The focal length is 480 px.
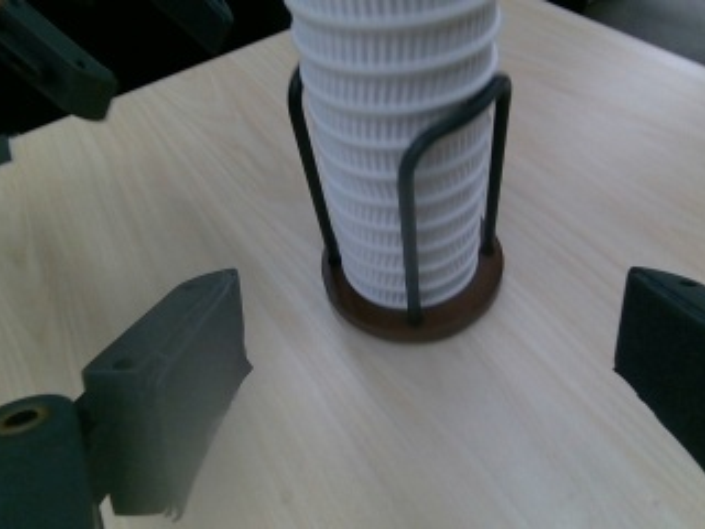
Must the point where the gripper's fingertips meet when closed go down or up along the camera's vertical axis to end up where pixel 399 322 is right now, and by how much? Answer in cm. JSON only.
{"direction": "down", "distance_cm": 2.5}

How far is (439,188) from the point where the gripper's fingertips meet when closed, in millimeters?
97

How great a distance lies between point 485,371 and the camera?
24.3 centimetres

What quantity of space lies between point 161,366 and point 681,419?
82 millimetres

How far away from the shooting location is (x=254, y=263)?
31.4 cm

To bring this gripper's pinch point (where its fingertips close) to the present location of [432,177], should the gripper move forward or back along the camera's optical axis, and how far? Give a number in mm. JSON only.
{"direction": "forward", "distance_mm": 81}

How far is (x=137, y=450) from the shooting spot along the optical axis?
67 mm

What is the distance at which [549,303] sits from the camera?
0.864 ft

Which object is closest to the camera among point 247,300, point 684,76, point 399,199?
point 399,199

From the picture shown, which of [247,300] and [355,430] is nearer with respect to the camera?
[355,430]

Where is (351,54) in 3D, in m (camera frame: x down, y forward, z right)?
(-0.069, 0.157, 0.000)

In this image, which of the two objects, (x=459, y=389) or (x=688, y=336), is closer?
(x=688, y=336)

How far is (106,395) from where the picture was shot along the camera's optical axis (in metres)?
0.065

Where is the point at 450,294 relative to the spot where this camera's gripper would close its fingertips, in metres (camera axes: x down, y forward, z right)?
(0.010, 0.144, 0.036)

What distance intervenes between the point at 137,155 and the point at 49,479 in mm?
399

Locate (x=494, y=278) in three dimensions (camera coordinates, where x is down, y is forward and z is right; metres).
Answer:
(0.008, 0.264, 0.080)

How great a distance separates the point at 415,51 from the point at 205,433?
0.422ft

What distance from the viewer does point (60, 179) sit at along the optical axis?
0.400 meters

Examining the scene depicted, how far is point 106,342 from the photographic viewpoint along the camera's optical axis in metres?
0.292

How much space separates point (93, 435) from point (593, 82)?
437mm

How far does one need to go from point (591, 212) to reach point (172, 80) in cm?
40.1

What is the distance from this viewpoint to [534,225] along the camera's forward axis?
0.300 m

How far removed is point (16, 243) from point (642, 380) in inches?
15.87

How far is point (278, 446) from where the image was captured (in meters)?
0.235

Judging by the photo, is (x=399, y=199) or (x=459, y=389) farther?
(x=459, y=389)

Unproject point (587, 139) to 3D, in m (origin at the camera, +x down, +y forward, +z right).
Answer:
(-0.093, 0.345, 0.176)

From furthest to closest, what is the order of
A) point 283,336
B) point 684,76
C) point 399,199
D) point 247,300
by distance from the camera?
point 684,76
point 247,300
point 283,336
point 399,199
